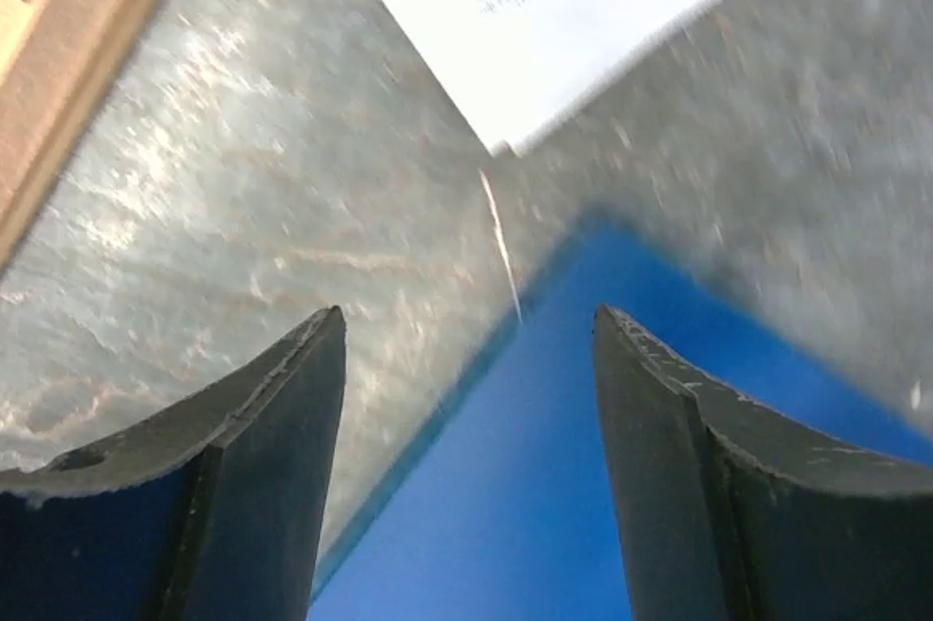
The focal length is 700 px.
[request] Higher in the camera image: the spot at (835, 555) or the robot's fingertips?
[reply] In the camera image, the robot's fingertips appear higher than the spot at (835, 555).
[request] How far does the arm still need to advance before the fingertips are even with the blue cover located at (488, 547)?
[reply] 1.8cm along the approach axis.
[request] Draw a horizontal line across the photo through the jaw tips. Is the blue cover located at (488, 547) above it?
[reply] No.
